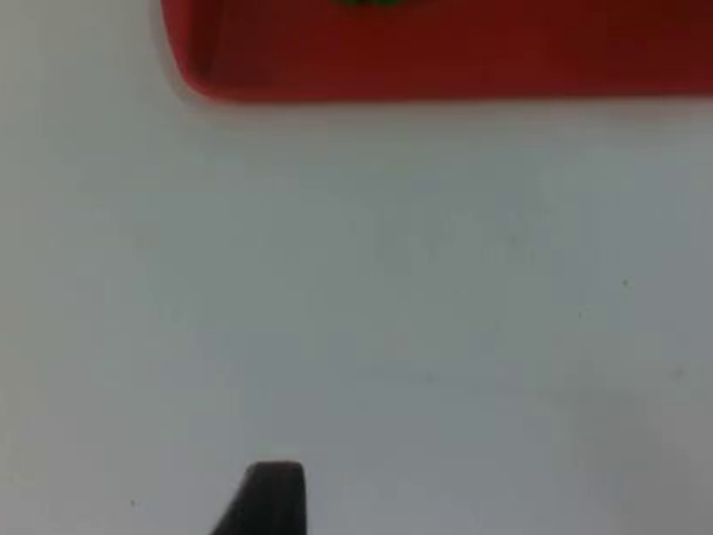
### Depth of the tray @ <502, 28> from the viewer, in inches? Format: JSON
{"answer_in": 23.3}

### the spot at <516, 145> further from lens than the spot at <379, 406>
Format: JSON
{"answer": true}

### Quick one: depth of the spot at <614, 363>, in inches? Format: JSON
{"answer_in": 18.1}

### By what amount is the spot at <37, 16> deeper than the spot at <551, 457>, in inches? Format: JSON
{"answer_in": 7.8}

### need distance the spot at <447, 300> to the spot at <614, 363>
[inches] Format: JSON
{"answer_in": 3.0}

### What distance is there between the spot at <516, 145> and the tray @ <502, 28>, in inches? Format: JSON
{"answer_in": 3.4}

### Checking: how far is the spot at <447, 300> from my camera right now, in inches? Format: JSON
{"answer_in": 19.1}

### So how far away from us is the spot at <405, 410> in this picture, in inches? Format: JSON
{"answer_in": 17.8}

